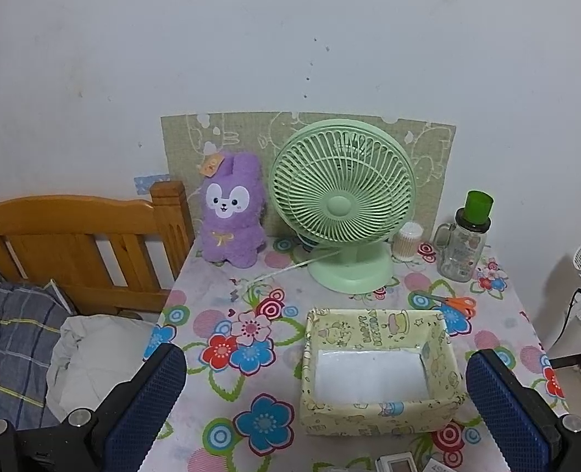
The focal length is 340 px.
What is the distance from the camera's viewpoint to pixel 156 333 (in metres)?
0.547

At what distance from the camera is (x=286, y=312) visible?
1.929ft

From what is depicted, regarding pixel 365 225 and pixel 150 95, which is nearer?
pixel 365 225

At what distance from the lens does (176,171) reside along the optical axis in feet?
2.299

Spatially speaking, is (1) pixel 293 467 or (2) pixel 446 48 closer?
(1) pixel 293 467

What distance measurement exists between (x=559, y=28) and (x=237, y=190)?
759 millimetres

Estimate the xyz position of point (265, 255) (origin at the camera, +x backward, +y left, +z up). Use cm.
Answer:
(-72.3, 5.3, -4.1)

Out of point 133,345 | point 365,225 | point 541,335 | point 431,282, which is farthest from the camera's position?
point 541,335

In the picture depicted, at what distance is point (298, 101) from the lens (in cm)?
60.2

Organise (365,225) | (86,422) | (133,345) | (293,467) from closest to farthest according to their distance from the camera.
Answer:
(86,422)
(293,467)
(365,225)
(133,345)

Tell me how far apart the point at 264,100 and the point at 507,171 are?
1.794ft

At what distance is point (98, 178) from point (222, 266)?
0.385m

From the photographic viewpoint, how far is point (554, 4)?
1.306 feet

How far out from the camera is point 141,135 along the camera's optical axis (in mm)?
654

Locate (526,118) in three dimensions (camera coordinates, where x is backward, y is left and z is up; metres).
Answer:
(-0.560, -0.494, 0.259)

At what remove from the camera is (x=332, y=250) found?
67.9 centimetres

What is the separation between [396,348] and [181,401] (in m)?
0.341

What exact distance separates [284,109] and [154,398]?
0.600m

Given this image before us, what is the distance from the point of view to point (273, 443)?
1.283ft

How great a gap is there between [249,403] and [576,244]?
0.961m

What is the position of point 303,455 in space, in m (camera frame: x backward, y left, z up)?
(-0.375, -0.011, -0.286)

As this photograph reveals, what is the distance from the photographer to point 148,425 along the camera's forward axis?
81 millimetres
